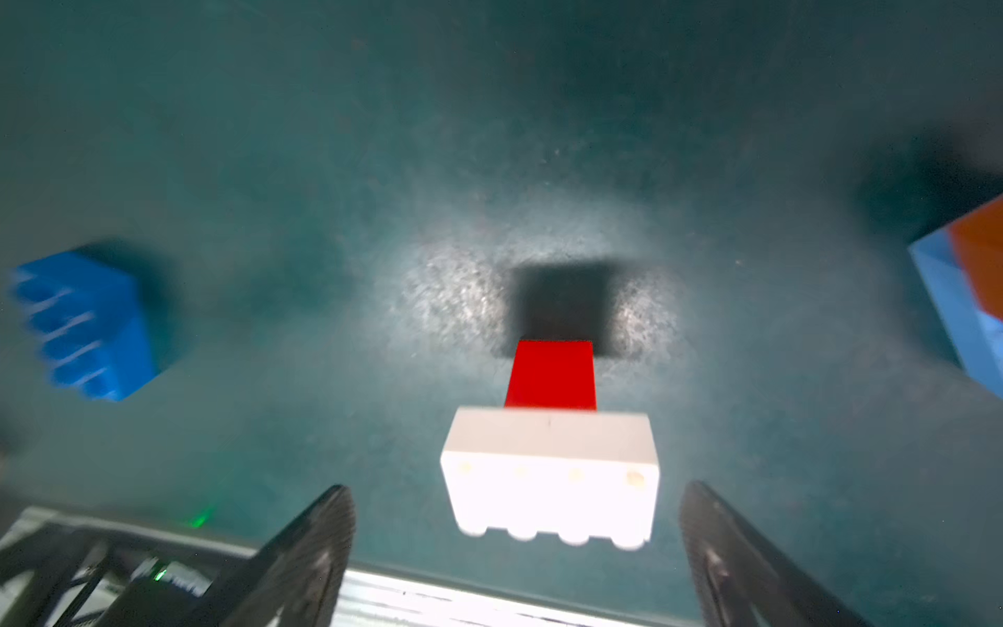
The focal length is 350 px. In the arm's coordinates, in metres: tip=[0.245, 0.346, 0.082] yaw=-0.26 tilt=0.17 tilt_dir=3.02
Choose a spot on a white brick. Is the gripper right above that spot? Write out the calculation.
White brick: pixel (548, 472)
Going straight down, the gripper lands at: (515, 462)
Offset right in the image ~ 0.010 m
Offset up in the image ~ 0.000 m
Image right, in the arm's axes = (cos(yaw), sin(yaw)) = (cos(-0.26), sin(-0.26)) = (0.966, -0.257)
Image up, in the arm's axes = (-sin(yaw), cos(yaw)) = (0.257, 0.966)
Move = offset right * image right + offset up * image up = 0.010 * (0.966, -0.257) + 0.000 * (0.257, 0.966) = (0.010, -0.003) m
Goal = tip + move = (0.245, 0.346) + (0.010, -0.003) = (0.255, 0.343) m
Distance to move = sqrt(0.010**2 + (-0.003)**2) = 0.010 m
Lined up (within 0.02 m)? 0.010 < 0.02, so yes
